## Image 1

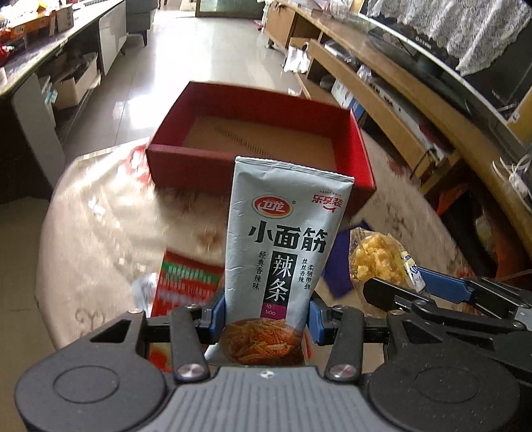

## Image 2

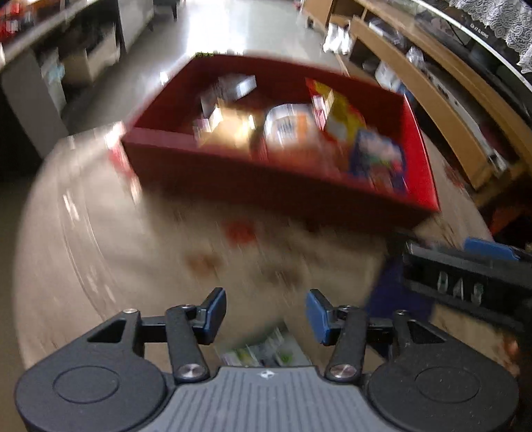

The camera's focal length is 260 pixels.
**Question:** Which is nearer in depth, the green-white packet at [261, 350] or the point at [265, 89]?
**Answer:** The green-white packet at [261, 350]

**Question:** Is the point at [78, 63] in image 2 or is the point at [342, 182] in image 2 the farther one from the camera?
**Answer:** The point at [78, 63] in image 2

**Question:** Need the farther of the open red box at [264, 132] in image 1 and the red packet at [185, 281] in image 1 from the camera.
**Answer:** The open red box

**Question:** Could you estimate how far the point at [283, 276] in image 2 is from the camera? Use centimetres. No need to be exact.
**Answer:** 22cm

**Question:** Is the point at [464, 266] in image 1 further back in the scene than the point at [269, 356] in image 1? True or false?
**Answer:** True

